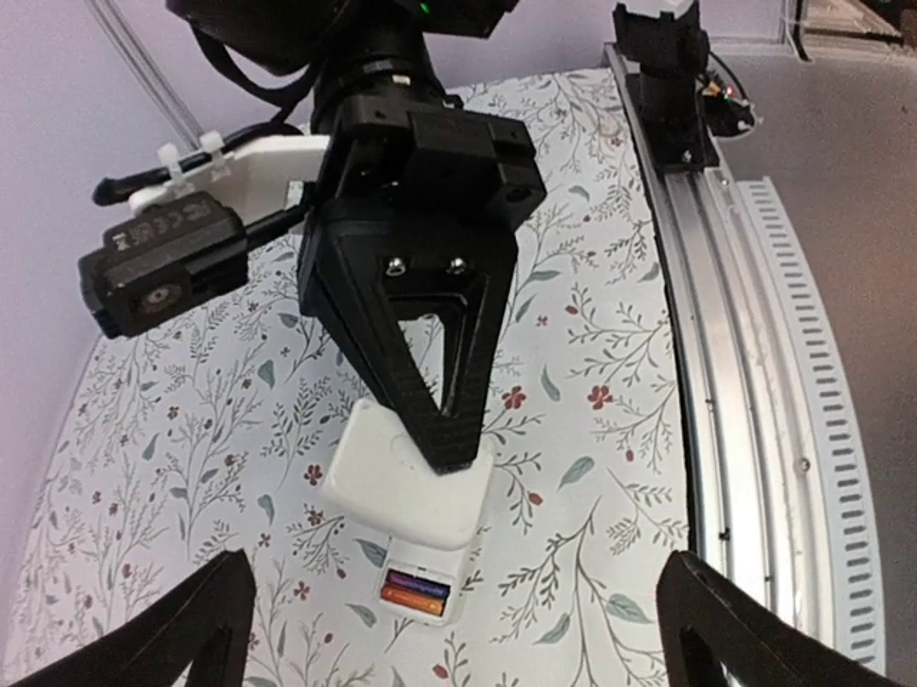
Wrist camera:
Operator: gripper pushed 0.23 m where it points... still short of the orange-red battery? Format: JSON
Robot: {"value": false}
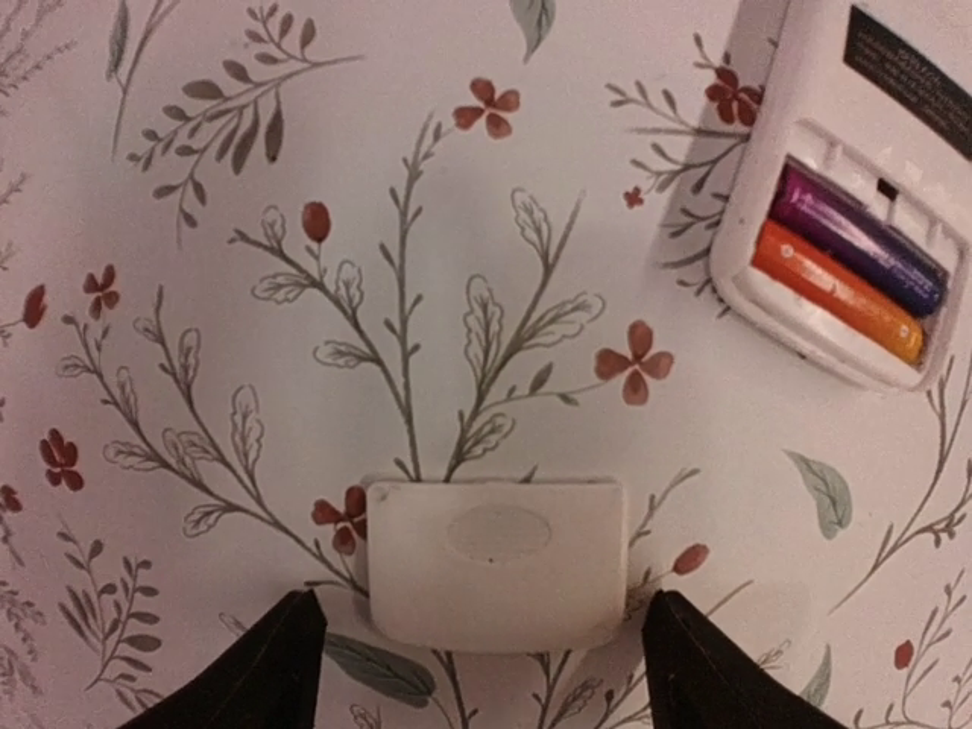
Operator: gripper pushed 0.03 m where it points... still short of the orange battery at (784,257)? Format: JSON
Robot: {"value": false}
